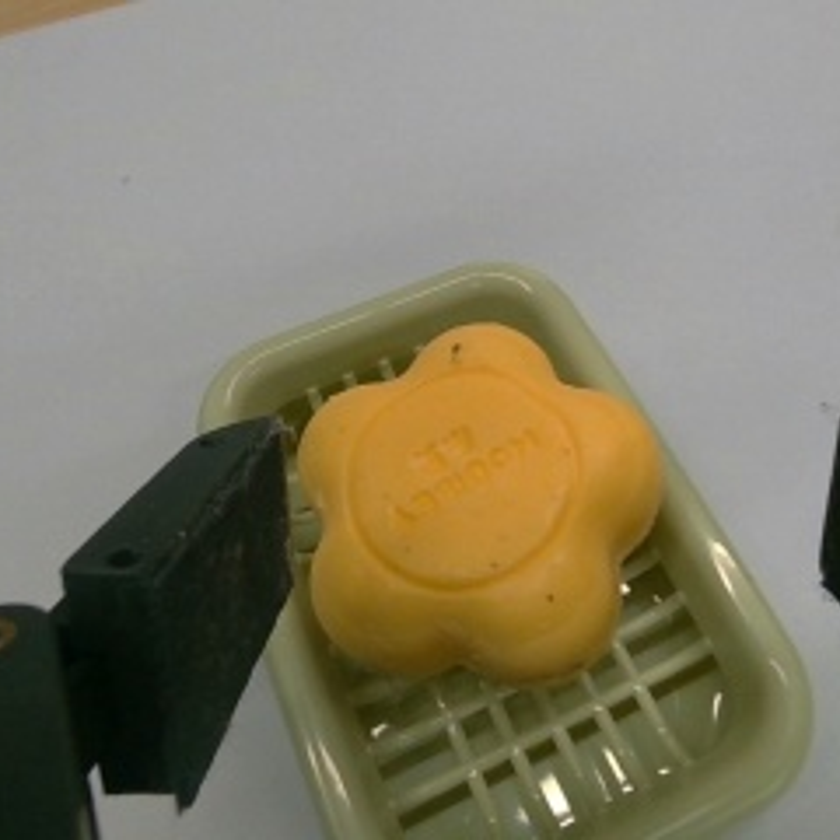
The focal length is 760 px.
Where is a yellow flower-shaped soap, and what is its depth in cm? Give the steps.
Pixel: (484, 467)
Edge pixels: (479, 327), (479, 670)
Apparent size = 670 - 327 = 343 px
Real size ≈ 5.9 cm
Depth = focal length * real size / apparent size = 760 * 5.9 / 343 = 13.1 cm
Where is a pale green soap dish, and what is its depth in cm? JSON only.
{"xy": [642, 750], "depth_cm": 13.9}
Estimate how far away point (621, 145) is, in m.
0.235
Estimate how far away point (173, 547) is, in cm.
6.8
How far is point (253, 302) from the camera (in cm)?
21.0
